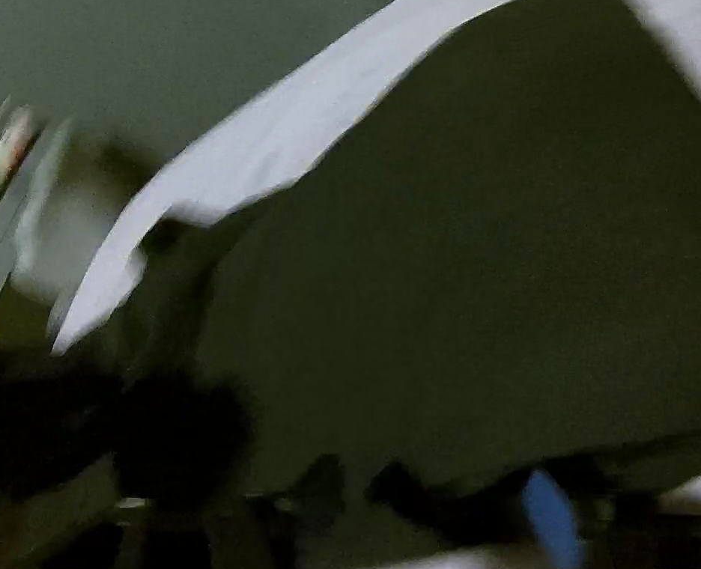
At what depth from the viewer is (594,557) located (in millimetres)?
67

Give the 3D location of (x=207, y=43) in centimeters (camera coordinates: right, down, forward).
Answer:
(-37.4, -61.0, 130.4)

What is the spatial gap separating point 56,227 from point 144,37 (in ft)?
1.839

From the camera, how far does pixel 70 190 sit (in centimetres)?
145.6

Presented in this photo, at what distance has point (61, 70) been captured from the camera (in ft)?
4.788

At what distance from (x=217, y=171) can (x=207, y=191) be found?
0.96 inches

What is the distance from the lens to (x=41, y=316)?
1.577m

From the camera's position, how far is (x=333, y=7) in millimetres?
1146

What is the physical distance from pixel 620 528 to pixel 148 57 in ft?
5.183

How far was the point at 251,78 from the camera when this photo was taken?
1.380 m

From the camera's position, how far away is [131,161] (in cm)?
176.1

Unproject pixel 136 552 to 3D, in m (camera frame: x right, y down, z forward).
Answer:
(-0.034, 0.039, 0.074)

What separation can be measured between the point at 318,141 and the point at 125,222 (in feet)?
1.678

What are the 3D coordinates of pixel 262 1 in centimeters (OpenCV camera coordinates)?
(-22.0, -64.9, 117.2)

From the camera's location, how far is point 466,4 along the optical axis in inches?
14.74

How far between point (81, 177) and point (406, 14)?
4.461 ft

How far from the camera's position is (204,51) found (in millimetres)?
1330

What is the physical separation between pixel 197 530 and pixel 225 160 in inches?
20.59
